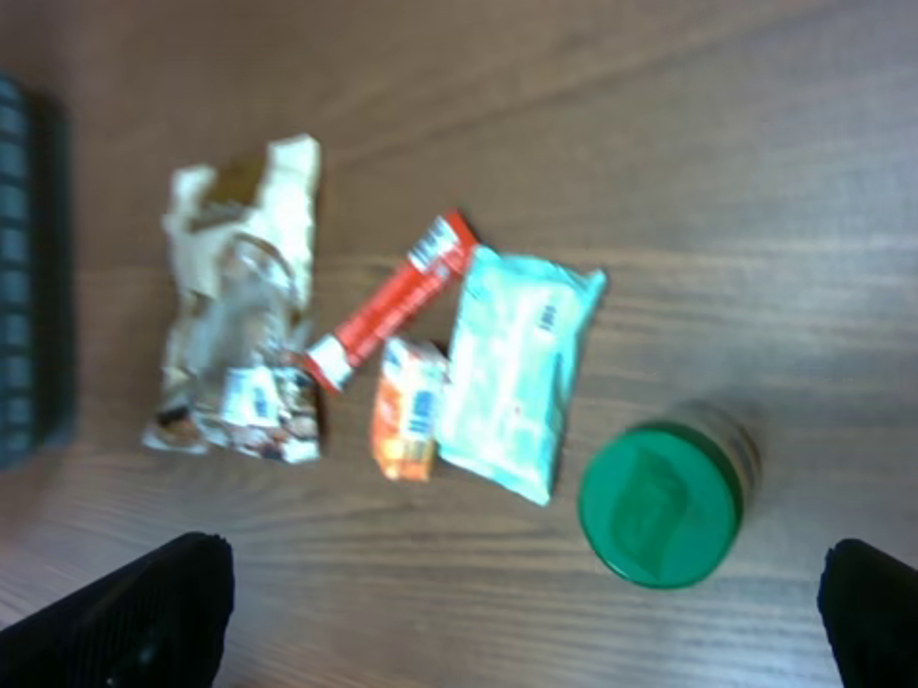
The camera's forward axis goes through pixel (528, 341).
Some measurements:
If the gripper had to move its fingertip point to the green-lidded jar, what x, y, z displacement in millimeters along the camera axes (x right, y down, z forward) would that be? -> [58, 19, 152]
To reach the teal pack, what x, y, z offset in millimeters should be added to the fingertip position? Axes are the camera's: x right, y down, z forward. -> [-1, -58, 251]
